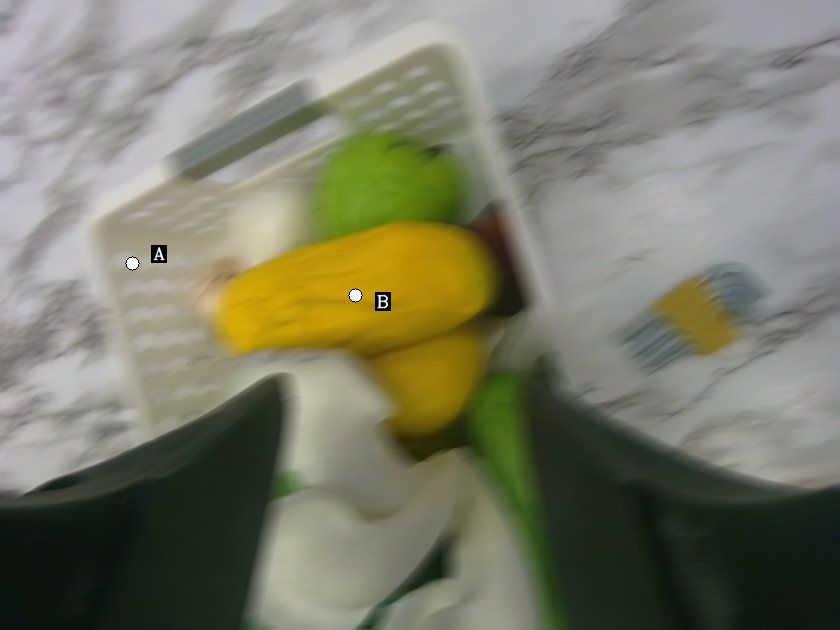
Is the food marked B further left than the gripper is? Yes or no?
Yes.
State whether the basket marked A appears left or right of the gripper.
Left.
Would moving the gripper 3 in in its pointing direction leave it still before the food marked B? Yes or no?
No.
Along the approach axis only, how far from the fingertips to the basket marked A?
4.6 in.
